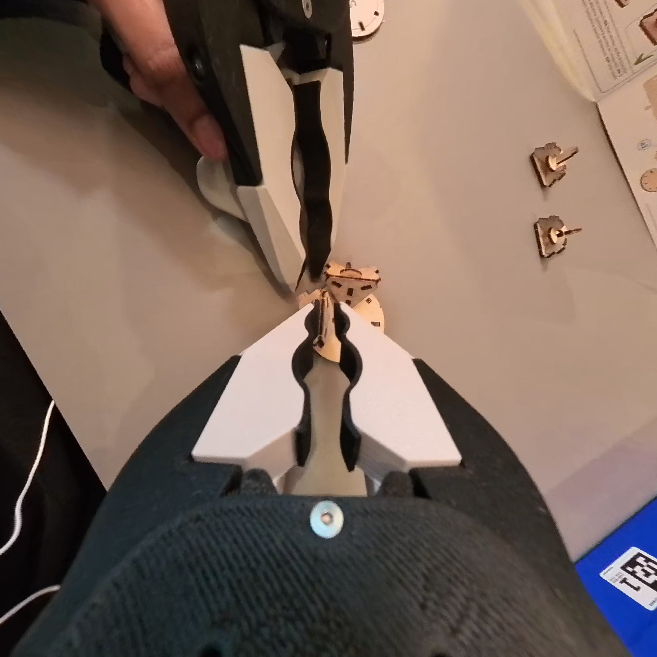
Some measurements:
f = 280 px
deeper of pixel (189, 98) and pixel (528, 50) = pixel (528, 50)
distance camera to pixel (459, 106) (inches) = 8.3
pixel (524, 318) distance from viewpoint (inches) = 8.7
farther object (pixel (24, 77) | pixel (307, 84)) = pixel (24, 77)
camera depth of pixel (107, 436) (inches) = 6.1
